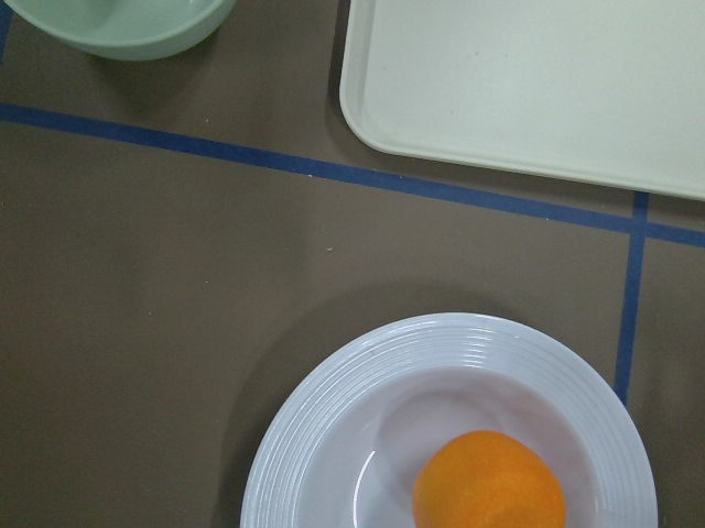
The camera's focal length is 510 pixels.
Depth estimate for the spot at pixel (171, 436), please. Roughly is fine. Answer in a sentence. It's about 29 centimeters away.
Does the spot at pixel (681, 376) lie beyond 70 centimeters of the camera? nope
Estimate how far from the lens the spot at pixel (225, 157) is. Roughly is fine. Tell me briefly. Depth: 30 centimeters.
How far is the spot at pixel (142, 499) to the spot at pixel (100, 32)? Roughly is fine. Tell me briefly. Best guess: 27 centimeters.
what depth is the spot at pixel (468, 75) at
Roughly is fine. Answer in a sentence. The camera is 32 centimeters from the spot at pixel (468, 75).
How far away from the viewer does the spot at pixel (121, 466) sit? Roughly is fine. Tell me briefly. 29 centimeters, roughly.
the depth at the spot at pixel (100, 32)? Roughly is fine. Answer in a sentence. That's 29 centimeters.
